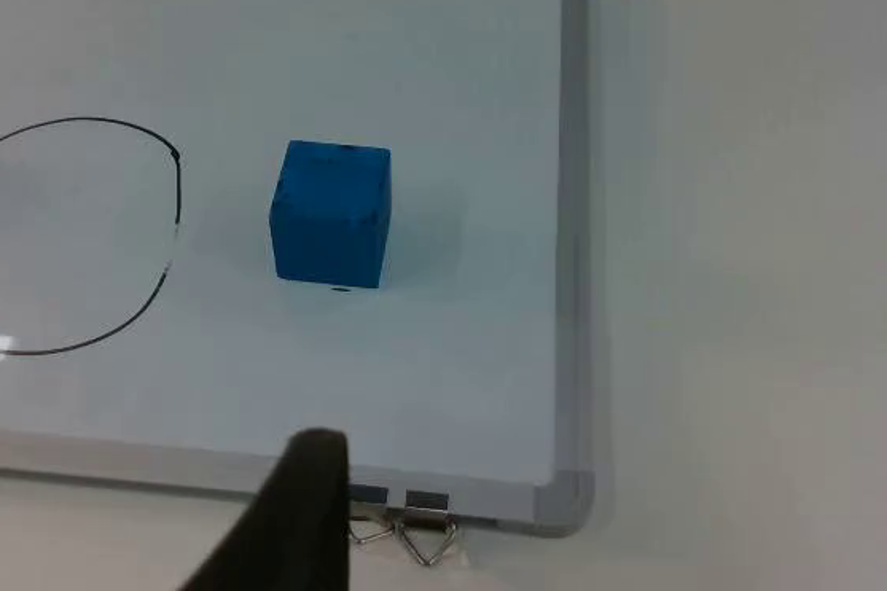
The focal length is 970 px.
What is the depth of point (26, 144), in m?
0.55
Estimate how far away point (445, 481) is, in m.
0.41
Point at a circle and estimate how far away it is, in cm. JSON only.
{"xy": [35, 249], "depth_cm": 50.2}
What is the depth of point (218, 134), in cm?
55.4
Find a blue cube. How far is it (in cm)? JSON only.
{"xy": [330, 217], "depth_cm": 44.1}
